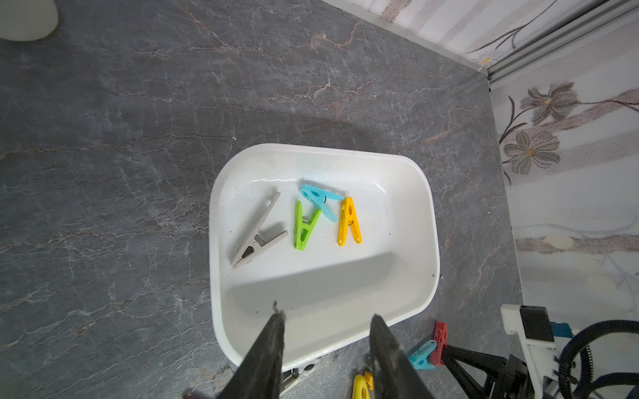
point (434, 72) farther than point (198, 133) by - 0.215 m
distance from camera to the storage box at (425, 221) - 0.268 m
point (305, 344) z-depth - 0.186 m
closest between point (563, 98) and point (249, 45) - point (249, 45)
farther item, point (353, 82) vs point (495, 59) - point (495, 59)
